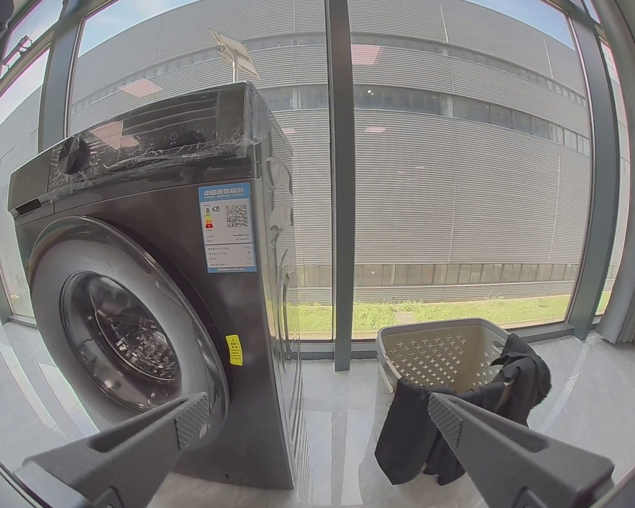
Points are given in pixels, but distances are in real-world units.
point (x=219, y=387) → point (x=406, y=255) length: 869 mm
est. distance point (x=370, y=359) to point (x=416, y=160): 866 mm
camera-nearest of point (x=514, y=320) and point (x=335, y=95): point (x=335, y=95)
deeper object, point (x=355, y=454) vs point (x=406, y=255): point (x=406, y=255)
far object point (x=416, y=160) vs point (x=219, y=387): point (x=416, y=160)
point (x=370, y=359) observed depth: 996 mm
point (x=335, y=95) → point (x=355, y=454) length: 1104 mm
